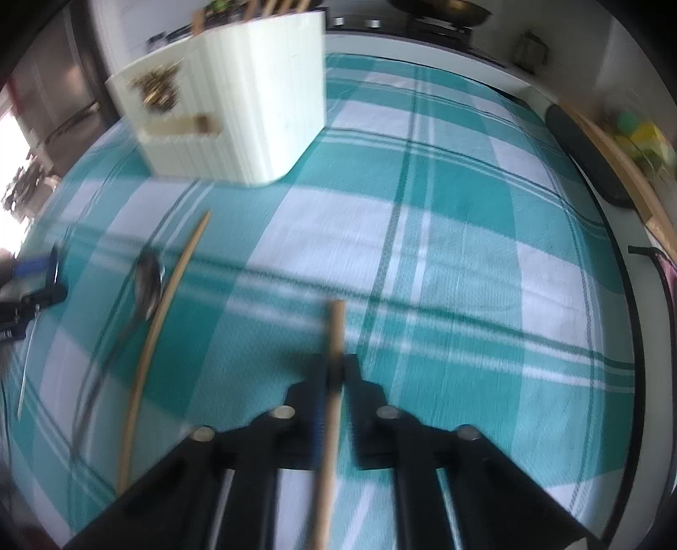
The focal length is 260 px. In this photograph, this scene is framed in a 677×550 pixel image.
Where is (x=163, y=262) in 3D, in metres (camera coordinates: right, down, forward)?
(-0.121, -0.021, 0.155)

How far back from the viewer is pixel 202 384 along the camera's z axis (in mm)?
121

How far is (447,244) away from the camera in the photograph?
15.9 centimetres

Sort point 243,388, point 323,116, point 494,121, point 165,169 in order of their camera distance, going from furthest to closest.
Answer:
point 494,121, point 323,116, point 165,169, point 243,388

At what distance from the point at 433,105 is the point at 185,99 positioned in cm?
29.9

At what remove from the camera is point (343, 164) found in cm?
19.5

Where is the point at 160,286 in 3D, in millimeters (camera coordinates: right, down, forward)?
(-104, -4, 132)

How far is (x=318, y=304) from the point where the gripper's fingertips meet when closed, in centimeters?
3.3

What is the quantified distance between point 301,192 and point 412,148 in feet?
0.387

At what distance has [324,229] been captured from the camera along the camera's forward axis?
164 mm

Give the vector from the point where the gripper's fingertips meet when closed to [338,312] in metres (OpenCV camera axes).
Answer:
(0.001, -0.026, 0.007)

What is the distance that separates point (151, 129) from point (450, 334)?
0.869ft

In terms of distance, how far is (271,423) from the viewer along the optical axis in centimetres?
7.2

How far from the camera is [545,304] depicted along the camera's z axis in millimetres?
139

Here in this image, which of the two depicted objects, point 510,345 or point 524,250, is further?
point 524,250

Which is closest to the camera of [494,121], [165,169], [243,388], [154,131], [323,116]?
[243,388]

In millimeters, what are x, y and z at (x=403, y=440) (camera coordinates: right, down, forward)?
(20, 43, 65)

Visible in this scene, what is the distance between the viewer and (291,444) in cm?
7.0

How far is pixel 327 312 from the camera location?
0.458 ft

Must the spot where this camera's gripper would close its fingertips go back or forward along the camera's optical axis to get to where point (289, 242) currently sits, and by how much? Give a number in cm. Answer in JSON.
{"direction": "forward", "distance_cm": 3.1}

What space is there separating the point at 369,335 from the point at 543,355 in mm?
118

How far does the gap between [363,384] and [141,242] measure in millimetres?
195

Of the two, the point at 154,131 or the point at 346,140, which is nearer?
the point at 154,131

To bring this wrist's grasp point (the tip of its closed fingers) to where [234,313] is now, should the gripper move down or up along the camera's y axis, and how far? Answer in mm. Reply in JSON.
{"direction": "up", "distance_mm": 25}

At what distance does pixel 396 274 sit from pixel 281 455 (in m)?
0.115

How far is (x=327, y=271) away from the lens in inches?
5.93
